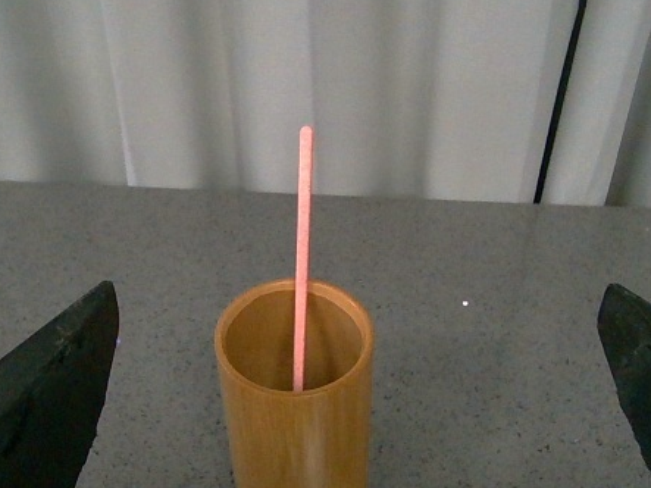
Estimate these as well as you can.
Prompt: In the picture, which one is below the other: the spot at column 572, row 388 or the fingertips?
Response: the spot at column 572, row 388

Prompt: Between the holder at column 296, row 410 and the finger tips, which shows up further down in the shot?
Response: the holder at column 296, row 410

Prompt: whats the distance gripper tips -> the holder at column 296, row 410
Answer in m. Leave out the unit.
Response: 0.190

